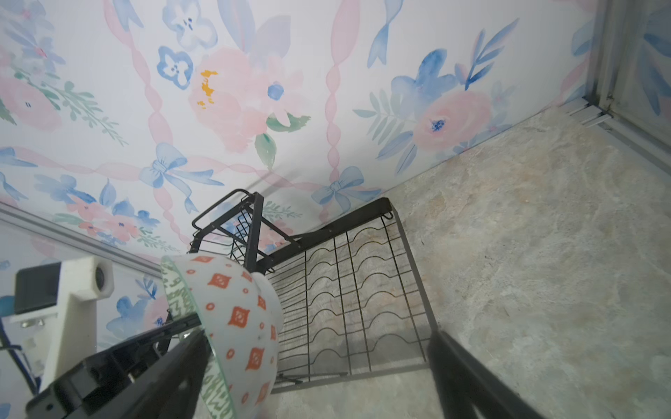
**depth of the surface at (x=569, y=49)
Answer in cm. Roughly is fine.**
39cm

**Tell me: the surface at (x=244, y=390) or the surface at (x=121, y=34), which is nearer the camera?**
the surface at (x=244, y=390)

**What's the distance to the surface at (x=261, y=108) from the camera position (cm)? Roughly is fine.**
45cm

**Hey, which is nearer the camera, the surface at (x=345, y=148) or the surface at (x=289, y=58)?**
the surface at (x=289, y=58)

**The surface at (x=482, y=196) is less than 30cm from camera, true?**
nope

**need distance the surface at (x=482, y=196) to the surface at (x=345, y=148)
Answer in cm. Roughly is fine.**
28cm

